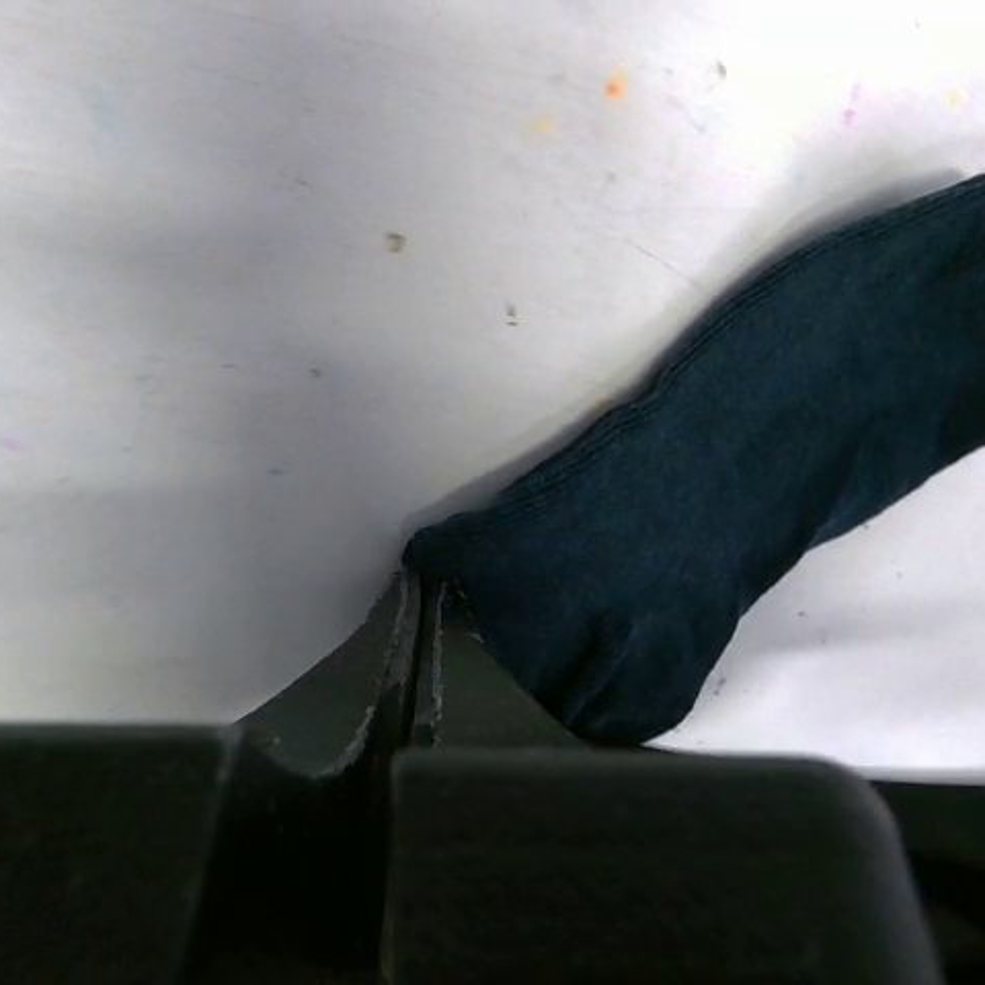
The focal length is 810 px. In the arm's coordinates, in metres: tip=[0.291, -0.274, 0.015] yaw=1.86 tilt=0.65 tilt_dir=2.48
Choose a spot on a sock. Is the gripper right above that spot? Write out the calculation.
Sock: at (940, 323)
Going straight down, the gripper lands at: (412, 575)
Gap right in the picture ≈ 0.128 m
Gap up in the picture ≈ 0.035 m
Picture right, in the arm's axes = (cos(yaw), sin(yaw)) = (cos(1.86), sin(1.86)) = (-0.285, 0.958)
Picture up, in the arm's axes = (-sin(yaw), cos(yaw)) = (-0.958, -0.285)
Move = gap right × picture right + gap up × picture up = 0.128 × (-0.285, 0.958) + 0.035 × (-0.958, -0.285) = (-0.070, 0.113) m
Target = tip + move = (0.291, -0.274) + (-0.070, 0.113) = (0.221, -0.161) m
Length of the move = √((-0.070)² + 0.113²) = 0.133 m
Lined up (within 0.02 m)? 0.133 ≥ 0.02, so no
